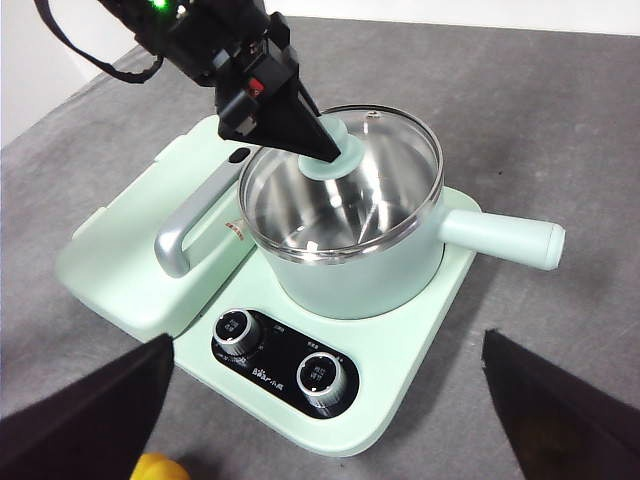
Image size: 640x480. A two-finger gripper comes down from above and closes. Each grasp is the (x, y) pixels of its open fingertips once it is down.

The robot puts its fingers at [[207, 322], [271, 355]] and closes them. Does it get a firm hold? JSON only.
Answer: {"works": true}

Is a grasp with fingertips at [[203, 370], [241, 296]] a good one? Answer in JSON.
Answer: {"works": false, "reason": "blocked"}

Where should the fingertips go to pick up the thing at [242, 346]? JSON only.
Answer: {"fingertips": [[224, 305], [259, 367]]}

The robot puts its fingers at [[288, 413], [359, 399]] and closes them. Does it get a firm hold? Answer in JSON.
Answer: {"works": false, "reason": "slips"}

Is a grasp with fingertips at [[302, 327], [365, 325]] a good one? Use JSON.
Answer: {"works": false, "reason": "misses"}

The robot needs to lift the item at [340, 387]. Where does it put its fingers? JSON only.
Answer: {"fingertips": [[286, 382], [364, 378]]}

